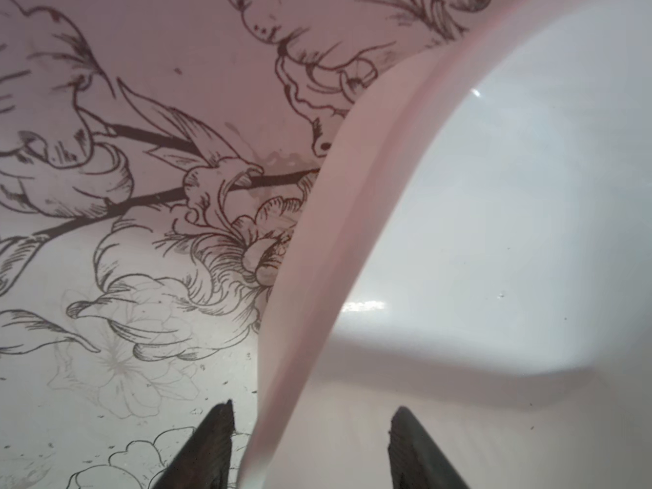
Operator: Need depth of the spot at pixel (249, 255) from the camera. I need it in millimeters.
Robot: 124 mm
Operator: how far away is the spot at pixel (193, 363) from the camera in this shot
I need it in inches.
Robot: 5 in
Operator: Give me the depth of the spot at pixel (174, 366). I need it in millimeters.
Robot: 135 mm
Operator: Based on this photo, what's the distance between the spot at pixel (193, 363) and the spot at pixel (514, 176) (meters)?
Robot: 0.15 m
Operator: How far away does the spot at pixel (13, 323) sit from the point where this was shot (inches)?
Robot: 4 in
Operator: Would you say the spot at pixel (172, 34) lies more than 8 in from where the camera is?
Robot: no
